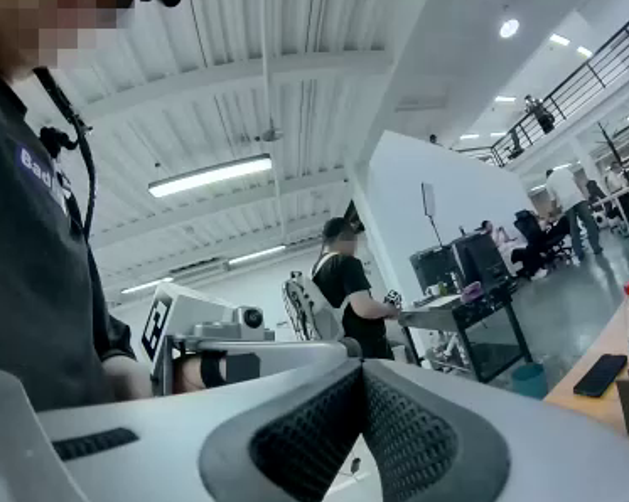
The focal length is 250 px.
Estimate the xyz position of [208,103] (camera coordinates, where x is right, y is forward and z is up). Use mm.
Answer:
(-889, 1857, 1156)

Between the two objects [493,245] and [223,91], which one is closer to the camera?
[223,91]

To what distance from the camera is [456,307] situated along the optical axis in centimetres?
136.2

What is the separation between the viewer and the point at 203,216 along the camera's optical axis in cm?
333.8

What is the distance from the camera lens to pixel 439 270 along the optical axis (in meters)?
2.939

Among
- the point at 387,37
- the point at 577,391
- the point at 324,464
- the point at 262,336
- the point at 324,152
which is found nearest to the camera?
the point at 324,464

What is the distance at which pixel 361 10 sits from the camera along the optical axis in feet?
4.357

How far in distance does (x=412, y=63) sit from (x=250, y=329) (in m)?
2.234

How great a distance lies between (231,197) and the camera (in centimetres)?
335.7

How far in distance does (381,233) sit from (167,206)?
273.5cm

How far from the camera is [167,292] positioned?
0.197 m

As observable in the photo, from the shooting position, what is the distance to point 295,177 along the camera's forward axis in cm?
340.3

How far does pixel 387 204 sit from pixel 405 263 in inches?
31.18

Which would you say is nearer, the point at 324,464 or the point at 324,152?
the point at 324,464

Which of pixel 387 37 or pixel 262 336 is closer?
pixel 262 336

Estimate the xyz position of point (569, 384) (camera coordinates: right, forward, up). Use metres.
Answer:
(0.572, 0.372, -0.330)

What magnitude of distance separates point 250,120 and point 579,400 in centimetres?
264.9

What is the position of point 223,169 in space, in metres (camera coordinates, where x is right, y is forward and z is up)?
(-0.836, 2.245, 0.724)

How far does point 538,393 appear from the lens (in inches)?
41.81

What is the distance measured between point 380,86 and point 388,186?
1.449 m

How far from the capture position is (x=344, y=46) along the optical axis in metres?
1.614

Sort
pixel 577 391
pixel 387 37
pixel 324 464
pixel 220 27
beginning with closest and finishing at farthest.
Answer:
pixel 324 464 < pixel 577 391 < pixel 220 27 < pixel 387 37

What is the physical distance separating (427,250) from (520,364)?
72.77 inches
